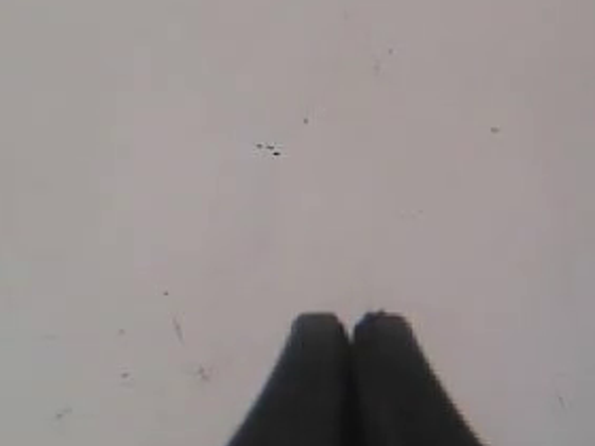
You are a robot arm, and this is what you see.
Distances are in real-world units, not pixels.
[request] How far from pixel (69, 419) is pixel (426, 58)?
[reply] ~6.3 inches
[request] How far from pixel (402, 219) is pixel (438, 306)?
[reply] ~1.2 inches
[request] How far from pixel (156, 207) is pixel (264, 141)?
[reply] ~1.6 inches
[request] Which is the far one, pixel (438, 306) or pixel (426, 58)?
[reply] The more distant is pixel (426, 58).
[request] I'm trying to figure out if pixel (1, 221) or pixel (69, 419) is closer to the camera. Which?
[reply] Pixel (69, 419) is nearer the lens.
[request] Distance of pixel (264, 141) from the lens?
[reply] Around 12.7 inches.
